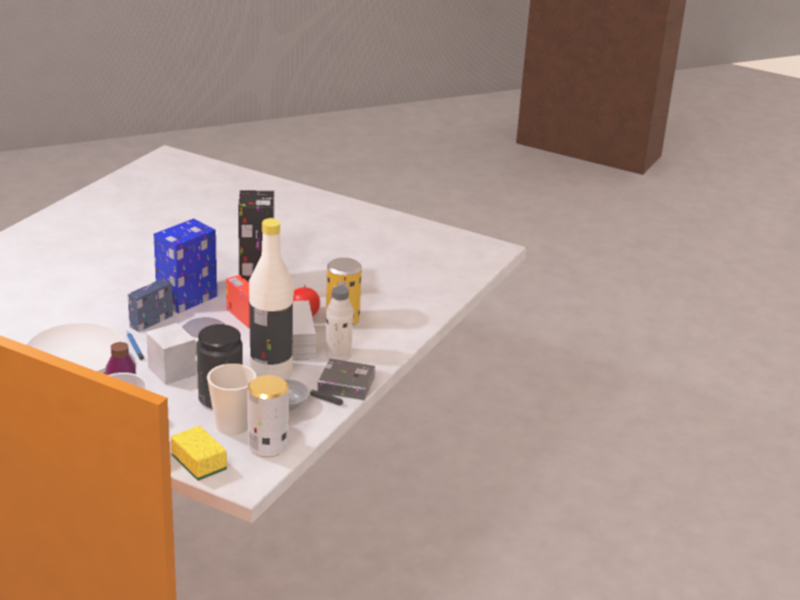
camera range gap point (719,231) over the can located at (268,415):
2.64 m
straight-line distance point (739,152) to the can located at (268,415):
3.73 m
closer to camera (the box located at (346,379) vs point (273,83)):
The box located at (346,379)
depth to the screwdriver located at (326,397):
2.32 m
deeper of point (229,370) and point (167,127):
Point (167,127)
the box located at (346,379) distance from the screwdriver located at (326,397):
0.05 m
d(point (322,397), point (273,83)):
3.27 m
